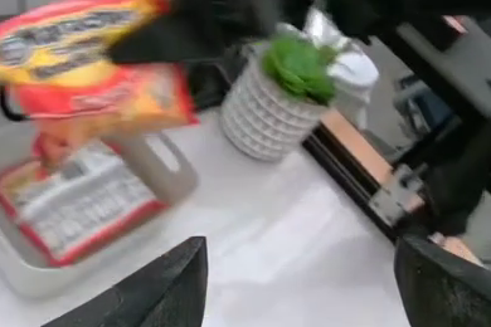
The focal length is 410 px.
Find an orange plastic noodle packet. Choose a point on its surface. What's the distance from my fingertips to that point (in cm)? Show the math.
Where the fingertips would meet: at (303, 256), depth ≈ 11.0 cm
Orange plastic noodle packet: at (90, 98), depth ≈ 25.8 cm
Ahead = object depth − fingertip depth = 25.8 − 11.0 = 14.8 cm
Right of the fingertips ≈ -12.2 cm
Down from the fingertips ≈ -7.4 cm
Distance = √(ahead² + right² + down²) = √(14.8² + (-12.2)² + (-7.4)²) = 20.6 cm
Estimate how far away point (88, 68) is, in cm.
26.2
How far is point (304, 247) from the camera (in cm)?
57.3
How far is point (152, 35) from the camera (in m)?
0.280
